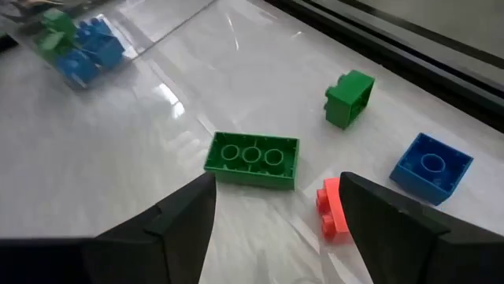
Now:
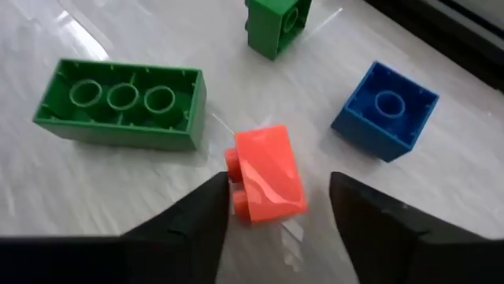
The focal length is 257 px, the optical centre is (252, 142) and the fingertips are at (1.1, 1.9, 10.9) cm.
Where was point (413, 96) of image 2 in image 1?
[451, 158]
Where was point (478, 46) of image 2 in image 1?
out of view
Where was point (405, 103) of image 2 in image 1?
[445, 163]
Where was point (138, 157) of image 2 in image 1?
[255, 193]
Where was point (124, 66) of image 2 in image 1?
[252, 136]
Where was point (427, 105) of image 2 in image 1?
[463, 164]
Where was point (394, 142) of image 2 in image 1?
[437, 190]
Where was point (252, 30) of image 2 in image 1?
[329, 110]
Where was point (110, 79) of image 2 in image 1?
[243, 143]
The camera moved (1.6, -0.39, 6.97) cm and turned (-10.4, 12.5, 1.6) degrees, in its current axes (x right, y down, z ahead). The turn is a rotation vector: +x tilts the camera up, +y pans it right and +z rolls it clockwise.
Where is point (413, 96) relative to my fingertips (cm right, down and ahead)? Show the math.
In image 1: (451, 158)
Lens distortion: small
Corrected for the turn = (451, 158) rotated by (10.4, -12.5, -1.6) degrees = (374, 108)
Parallax in x = 374 − 413 = -39 px
Pixels from centre = 374 − 252 = 122 px
Depth = (focal length × move right − pixels from centre × move ahead) ÷ parallax = (257 × 1.6 − 122 × 6.97) ÷ (-39) = (411.2 − 850.34) ÷ (-39) = -439.14 ÷ (-39) = 11.3 cm
Right of the camera = (x − centre x) × depth ÷ focal length = (413 − 252) × 11.3 ÷ 257 = 7.1 cm
Down from the camera = (y − centre y) × depth ÷ focal length = (96 − 142) × 11.3 ÷ 257 = -2.0 cm
Offset = (right, down, depth) − fingertips = (7.1, -2.0, 11.3) − (1.1, 1.9, 10.9) = (6.0, -3.9, 0.4) cm
If I closed now, would that point be between the fingertips? no
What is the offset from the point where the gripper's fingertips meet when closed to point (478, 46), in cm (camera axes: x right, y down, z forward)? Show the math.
In image 1: out of view, so can't triangulate
Depth ≈ 14.6 cm
Right of the camera ≈ 13.0 cm
Down from the camera ≈ -5.5 cm
Offset = (right, down, depth) − fingertips = (13.0, -5.5, 14.6) − (1.1, 1.9, 10.9) = (11.9, -7.4, 3.7) cm
If I closed now, would that point be between the fingertips? no
